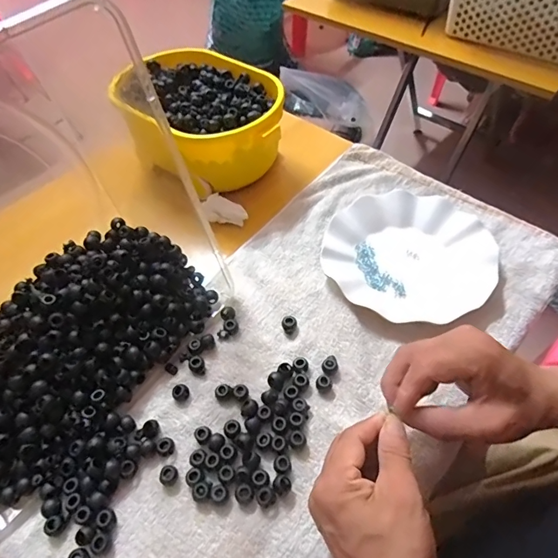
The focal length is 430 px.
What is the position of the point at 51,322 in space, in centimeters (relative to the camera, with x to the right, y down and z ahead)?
(-20.7, 4.0, 39.2)

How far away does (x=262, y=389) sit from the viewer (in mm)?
410

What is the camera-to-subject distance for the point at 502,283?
475 mm

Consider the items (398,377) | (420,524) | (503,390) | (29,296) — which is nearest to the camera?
(420,524)

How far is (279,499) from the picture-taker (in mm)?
352

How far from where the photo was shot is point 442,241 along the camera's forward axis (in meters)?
0.507

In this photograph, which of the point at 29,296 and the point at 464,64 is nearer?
the point at 29,296

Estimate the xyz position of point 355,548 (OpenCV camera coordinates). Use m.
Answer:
(0.047, 0.166, 0.267)

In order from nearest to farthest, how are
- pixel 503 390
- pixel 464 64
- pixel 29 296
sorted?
pixel 503 390, pixel 29 296, pixel 464 64

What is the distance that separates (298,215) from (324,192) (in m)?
0.055

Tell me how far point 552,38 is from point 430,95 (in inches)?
24.08

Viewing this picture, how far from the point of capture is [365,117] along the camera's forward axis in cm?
147.4

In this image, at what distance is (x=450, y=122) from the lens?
4.519 feet

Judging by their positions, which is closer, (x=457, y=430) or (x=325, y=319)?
(x=457, y=430)

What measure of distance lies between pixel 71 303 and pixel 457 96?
129.2 cm

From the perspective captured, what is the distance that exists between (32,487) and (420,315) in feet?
1.254

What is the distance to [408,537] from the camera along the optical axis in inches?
10.43

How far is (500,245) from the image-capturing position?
0.508 metres

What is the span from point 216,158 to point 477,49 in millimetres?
623

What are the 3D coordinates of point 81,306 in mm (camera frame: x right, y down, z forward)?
(-185, 26, 403)

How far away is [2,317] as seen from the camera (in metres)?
0.409

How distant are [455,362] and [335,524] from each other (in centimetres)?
13.5
